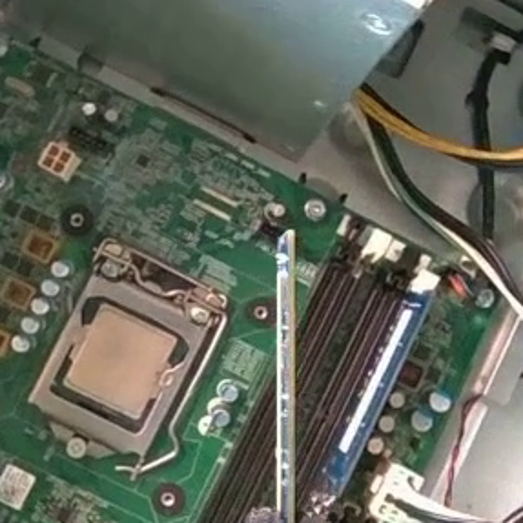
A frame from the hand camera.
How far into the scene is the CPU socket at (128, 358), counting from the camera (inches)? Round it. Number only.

10

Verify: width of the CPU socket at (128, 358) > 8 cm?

No

